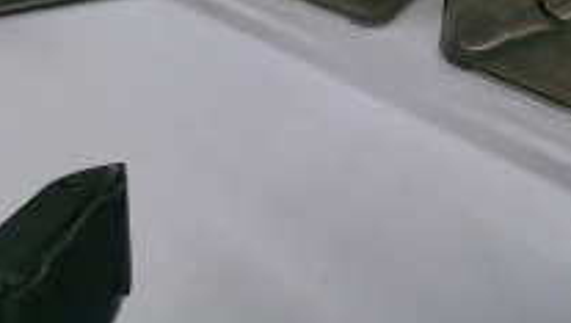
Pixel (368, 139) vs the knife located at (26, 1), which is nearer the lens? pixel (368, 139)
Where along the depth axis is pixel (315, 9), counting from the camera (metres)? 0.248 m
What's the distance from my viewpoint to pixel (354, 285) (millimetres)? 160 mm
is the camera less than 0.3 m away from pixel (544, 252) yes
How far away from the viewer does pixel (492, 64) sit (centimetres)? 20.4 cm
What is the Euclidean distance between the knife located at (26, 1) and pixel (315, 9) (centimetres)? 13.2 cm
